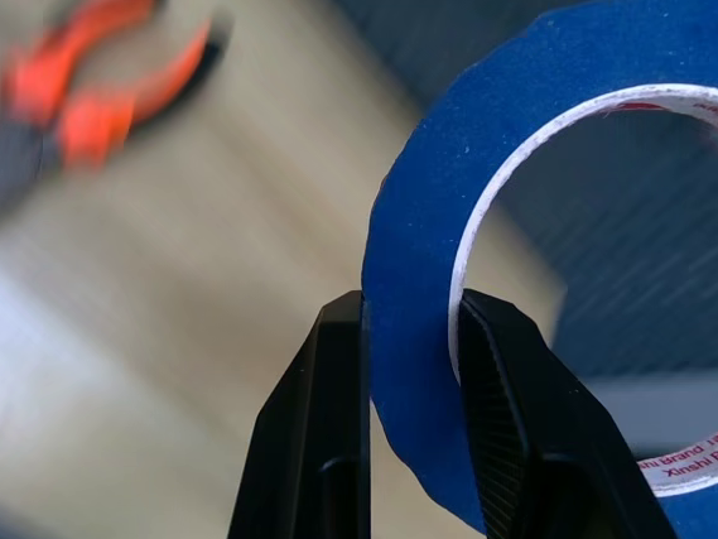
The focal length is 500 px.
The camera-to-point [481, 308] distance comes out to 9.1 centimetres.
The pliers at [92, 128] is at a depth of 22.5 centimetres.
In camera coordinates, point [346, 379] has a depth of 6.8 centimetres.
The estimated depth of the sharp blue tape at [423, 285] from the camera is 9.5 centimetres.
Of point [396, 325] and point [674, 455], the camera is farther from point [674, 455].
